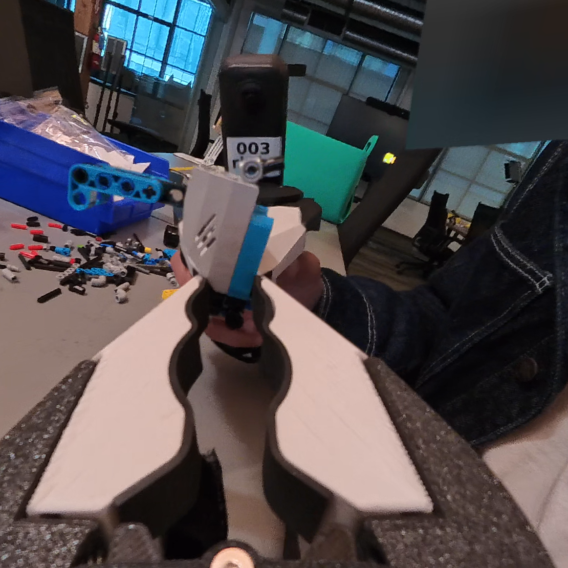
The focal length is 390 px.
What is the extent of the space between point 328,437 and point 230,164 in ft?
0.84

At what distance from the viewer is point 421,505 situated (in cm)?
6.4

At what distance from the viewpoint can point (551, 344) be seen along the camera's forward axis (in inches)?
10.93

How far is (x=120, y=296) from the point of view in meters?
0.38

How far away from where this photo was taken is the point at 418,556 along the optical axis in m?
0.06

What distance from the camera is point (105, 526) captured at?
0.06 m

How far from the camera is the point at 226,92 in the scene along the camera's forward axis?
0.27 meters

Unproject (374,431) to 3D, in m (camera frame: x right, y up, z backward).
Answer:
(0.017, -0.029, -0.076)

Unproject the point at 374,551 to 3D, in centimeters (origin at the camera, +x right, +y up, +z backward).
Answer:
(1.4, -4.1, -6.0)

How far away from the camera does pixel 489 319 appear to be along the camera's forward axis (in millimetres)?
332

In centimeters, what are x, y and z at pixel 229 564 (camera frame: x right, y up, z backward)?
(-0.7, -3.8, -4.9)

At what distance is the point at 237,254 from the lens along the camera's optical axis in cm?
13.5

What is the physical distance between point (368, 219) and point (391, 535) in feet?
3.68

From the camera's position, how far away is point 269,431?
74 mm
